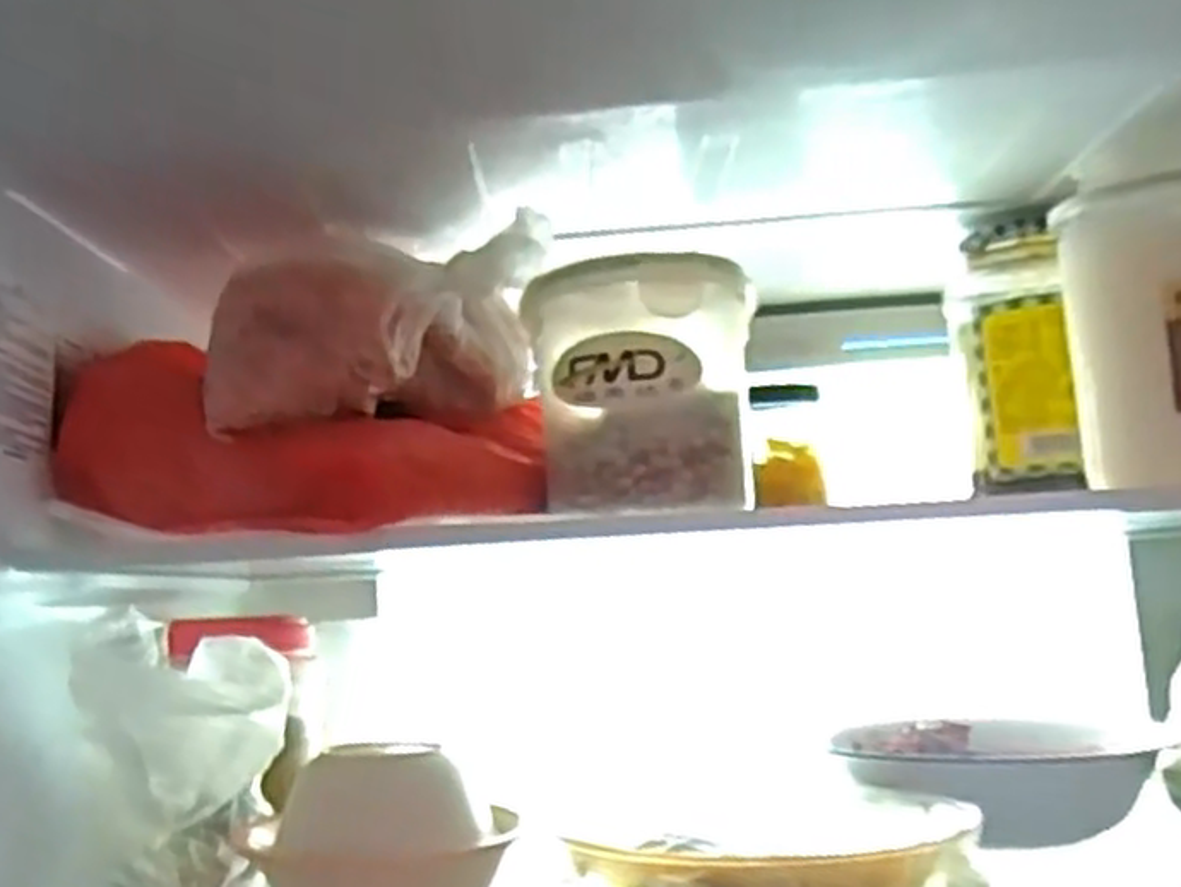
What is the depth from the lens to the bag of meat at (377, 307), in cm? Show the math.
Opposite edges: (206, 355), (526, 333)
Physical span across the view ≈ 15.5 cm
Span in the image = sqrt((526 - 206)^2 + (355 - 333)^2) = 321 px
Focal length ≈ 1160 px
Distance = focal length * physical span / span in the image = 1160 * 15.5 / 321 = 56.0 cm
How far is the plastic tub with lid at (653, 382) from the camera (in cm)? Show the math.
Opposite edges: (638, 253), (638, 510)
Physical span across the view ≈ 11.8 cm
Span in the image = 510 - 253 = 257 px
Distance = focal length * physical span / span in the image = 1160 * 11.8 / 257 = 53.3 cm
